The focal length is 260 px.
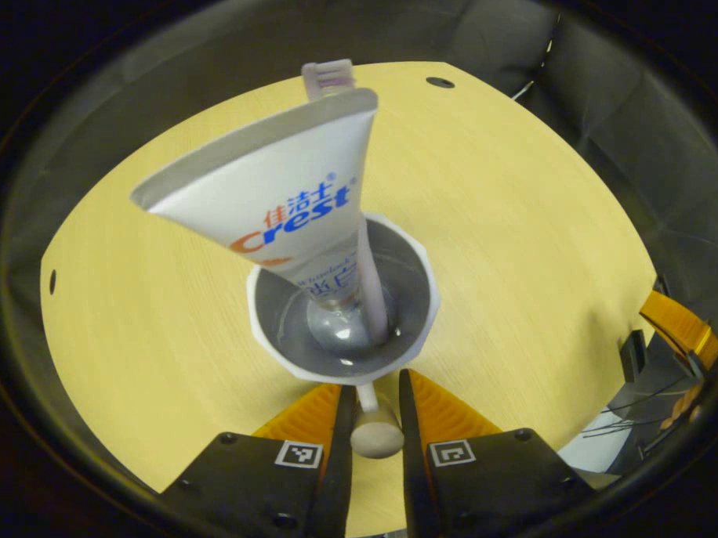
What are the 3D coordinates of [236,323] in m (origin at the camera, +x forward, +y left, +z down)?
(0.184, 0.102, 0.050)

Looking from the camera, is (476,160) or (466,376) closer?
(466,376)

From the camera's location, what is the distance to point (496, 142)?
21.2 centimetres

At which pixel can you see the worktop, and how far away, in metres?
(540, 245), 0.184 metres

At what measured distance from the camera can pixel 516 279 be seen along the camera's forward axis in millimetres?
178

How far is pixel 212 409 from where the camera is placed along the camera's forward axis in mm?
166

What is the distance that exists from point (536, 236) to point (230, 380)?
1.015 ft

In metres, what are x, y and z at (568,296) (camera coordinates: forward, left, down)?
(0.171, -0.197, 0.029)

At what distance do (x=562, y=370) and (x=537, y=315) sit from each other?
75mm

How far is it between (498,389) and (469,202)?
0.609 ft

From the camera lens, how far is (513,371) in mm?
160

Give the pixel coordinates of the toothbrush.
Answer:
[372,293]

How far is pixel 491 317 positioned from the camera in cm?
17.3

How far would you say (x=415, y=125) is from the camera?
221 millimetres

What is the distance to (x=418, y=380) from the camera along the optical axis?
12.1 cm

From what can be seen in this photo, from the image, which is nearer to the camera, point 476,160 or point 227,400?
point 227,400

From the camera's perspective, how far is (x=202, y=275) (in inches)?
7.73

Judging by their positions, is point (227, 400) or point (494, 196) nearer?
point (227, 400)

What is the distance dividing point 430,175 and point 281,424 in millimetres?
233

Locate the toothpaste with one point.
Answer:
[274, 202]
